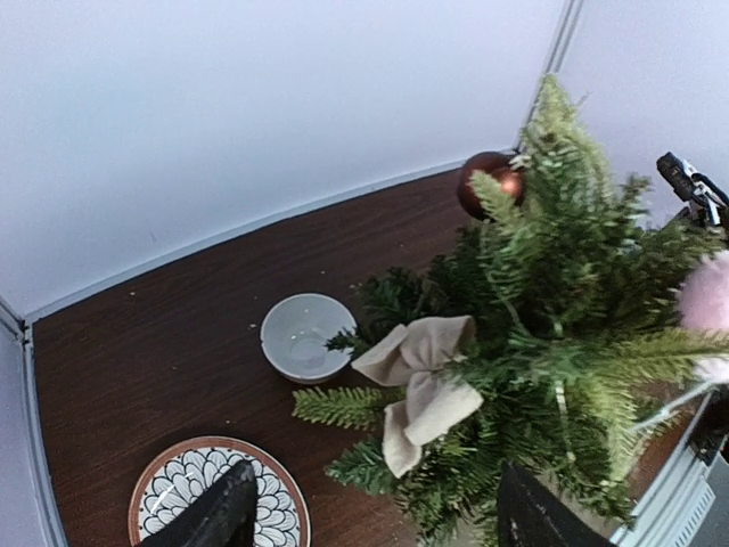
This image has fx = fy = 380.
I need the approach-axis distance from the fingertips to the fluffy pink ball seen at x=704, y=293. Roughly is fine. 4 centimeters forward.
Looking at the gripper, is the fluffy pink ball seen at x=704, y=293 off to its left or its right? Going by the photo, right.
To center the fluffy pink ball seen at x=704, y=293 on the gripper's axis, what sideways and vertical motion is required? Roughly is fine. The gripper should go 13 centimeters right and 4 centimeters up.
